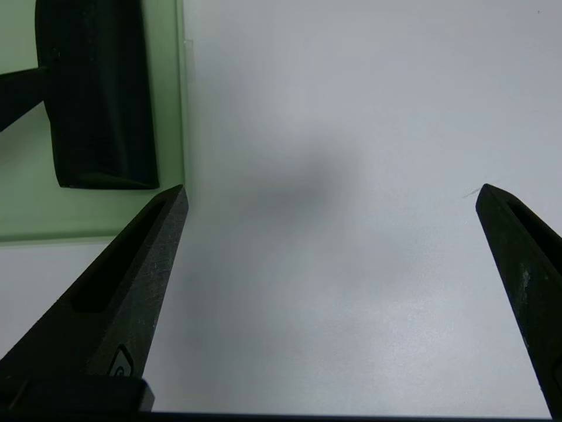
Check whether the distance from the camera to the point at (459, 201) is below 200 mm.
no
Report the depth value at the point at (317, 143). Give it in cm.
26.6 cm
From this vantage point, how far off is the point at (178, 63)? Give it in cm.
27.4 cm
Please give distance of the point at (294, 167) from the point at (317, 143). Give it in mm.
23 mm
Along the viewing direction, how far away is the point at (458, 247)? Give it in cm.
25.6 cm
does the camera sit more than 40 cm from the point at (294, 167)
no
